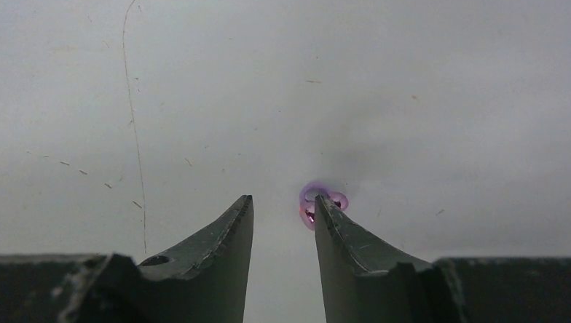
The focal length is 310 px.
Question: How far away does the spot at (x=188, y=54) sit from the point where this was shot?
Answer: 0.18 m

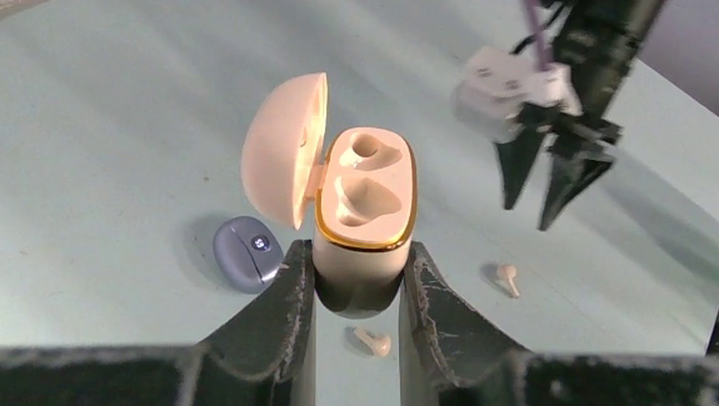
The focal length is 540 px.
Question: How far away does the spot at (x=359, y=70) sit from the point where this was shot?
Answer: 0.58 m

